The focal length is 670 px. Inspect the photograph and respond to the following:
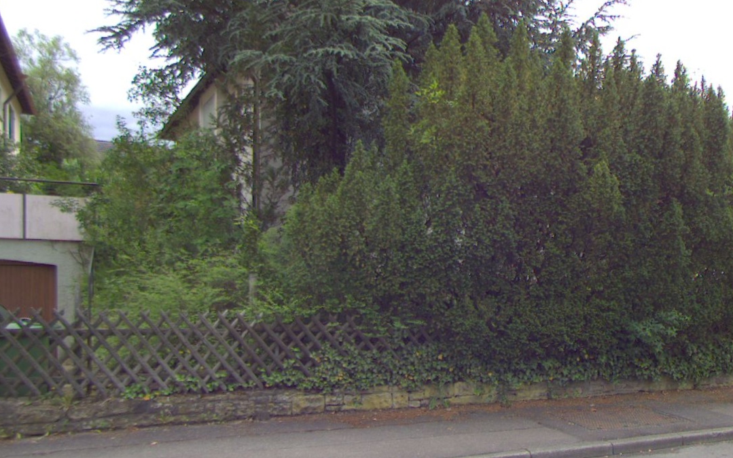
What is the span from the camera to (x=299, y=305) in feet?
24.1

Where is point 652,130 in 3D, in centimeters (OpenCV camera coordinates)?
(347, -116, 794)

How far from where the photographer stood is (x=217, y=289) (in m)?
7.71

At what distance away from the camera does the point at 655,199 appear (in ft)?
28.3

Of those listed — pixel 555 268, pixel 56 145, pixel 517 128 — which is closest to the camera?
pixel 517 128

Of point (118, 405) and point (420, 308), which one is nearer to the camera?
point (118, 405)

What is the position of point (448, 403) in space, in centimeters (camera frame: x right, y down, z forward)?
(95, 196, 766)

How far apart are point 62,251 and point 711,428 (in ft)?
43.0

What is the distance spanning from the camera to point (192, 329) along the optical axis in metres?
6.91

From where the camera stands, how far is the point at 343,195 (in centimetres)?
756

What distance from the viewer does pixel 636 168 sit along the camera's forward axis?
7.76 metres

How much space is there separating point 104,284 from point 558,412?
23.7 feet

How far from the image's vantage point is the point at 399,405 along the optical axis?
24.7 feet

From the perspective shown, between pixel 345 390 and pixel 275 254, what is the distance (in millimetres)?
2334

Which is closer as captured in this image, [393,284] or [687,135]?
[393,284]

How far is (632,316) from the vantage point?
337 inches

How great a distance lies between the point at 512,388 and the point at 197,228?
4730 mm

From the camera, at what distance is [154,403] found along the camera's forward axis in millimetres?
6719

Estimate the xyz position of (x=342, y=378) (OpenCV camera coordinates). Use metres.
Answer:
(-0.26, 1.60, 7.40)

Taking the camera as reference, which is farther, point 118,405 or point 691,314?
point 691,314

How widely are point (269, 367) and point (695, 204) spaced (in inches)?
227

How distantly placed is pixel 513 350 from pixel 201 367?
3783mm

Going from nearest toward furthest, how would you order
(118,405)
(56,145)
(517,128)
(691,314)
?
1. (118,405)
2. (517,128)
3. (691,314)
4. (56,145)
